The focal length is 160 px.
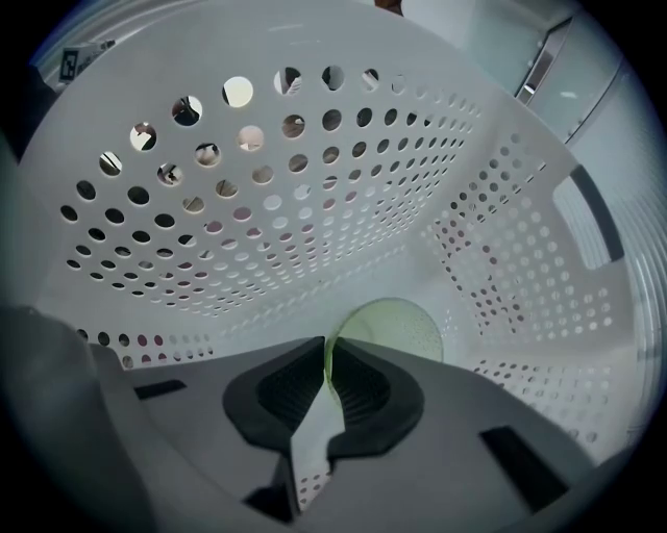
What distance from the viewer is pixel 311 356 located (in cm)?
8.8

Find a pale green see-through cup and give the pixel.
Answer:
(401,328)

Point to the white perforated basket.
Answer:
(313, 208)

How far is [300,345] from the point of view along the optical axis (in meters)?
0.092

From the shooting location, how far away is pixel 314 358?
0.091 m

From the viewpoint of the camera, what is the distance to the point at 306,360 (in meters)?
0.084
